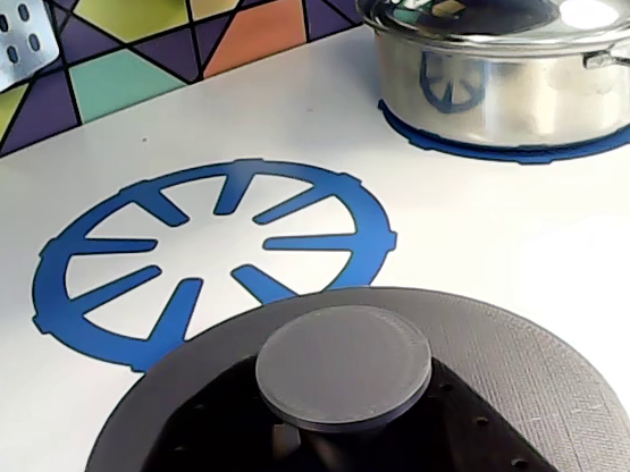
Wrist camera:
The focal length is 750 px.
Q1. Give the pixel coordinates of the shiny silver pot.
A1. (496,72)

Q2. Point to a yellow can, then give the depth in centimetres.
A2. This photo doesn't show any yellow can.

